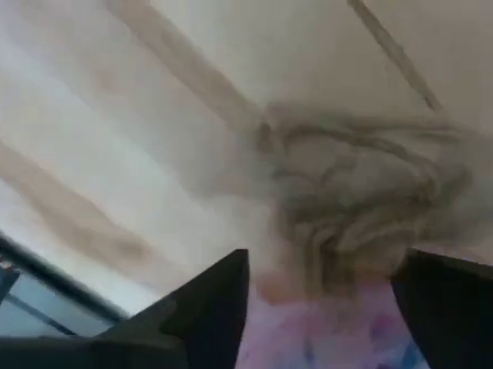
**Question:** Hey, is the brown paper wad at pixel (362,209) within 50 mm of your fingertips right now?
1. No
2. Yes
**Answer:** 2. Yes

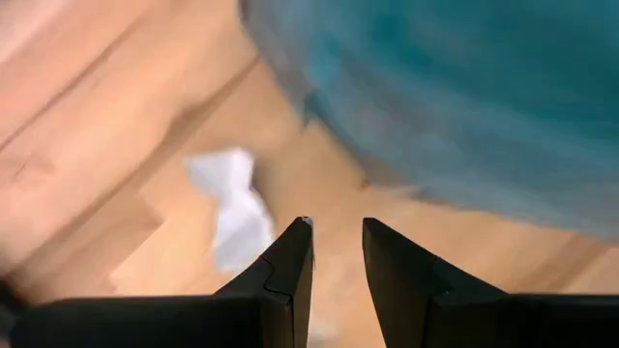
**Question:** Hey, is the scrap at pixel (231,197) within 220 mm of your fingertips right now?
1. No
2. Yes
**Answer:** 2. Yes

